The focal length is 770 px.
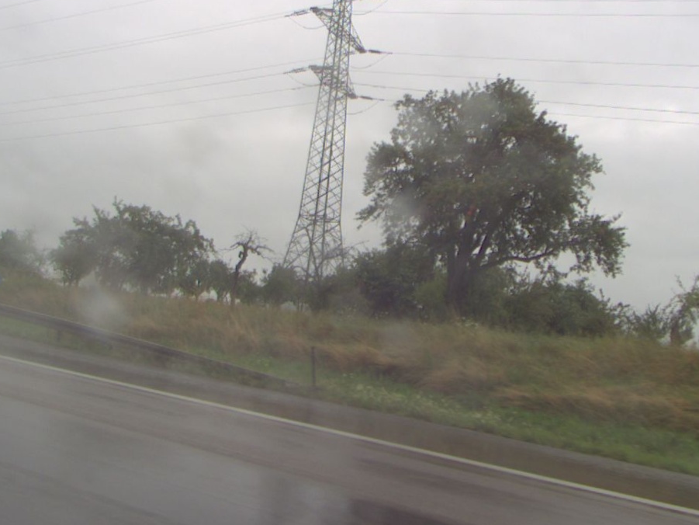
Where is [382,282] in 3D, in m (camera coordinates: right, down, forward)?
(2.72, 1.63, 64.26)

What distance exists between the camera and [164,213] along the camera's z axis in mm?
45445

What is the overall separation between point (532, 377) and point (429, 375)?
238 centimetres

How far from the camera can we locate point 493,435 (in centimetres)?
1327

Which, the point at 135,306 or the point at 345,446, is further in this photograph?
the point at 135,306

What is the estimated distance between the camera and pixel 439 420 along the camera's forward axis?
1417 cm

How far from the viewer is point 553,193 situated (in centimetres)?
3293

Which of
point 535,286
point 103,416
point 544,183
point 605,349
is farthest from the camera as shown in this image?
point 535,286

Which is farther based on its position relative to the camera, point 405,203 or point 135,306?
point 405,203

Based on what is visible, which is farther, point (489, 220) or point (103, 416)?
point (489, 220)

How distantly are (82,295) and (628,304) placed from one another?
40026 mm

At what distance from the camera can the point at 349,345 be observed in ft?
65.6

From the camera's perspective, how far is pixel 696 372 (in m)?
16.9

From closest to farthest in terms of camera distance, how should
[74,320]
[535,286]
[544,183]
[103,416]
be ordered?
1. [103,416]
2. [74,320]
3. [544,183]
4. [535,286]

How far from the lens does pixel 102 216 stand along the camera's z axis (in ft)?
139

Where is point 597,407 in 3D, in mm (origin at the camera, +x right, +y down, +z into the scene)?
(5113, 2871, 15642)

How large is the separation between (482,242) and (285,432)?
1168 inches

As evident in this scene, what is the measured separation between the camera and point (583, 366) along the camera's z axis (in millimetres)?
17606

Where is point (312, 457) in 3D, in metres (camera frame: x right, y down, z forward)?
(-0.41, 2.04, 8.19)

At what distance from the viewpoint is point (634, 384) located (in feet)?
54.2

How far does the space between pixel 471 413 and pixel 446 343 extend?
139 inches

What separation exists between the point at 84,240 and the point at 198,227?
6.45 m

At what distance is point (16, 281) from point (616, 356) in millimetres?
20048
